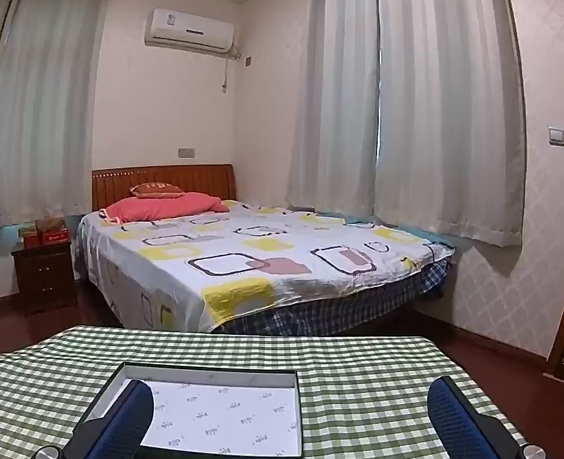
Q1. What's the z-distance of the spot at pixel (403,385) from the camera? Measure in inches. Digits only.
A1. 21.9

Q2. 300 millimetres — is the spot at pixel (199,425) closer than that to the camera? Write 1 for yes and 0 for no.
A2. 0

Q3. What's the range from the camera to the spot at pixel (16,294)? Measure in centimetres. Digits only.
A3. 206.1

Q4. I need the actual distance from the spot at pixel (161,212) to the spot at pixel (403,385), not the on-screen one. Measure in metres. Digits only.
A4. 2.122

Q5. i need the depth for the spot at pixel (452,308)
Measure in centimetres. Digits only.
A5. 174.5

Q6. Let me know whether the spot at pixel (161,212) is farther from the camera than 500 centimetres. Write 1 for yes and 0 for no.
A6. 0

